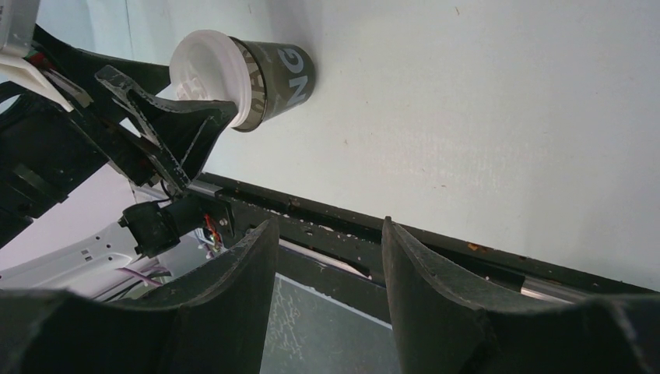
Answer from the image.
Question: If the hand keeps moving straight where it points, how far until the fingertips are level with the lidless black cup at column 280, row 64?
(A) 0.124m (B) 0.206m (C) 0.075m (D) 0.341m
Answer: B

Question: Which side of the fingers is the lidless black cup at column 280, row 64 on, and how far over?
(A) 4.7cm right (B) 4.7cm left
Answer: B

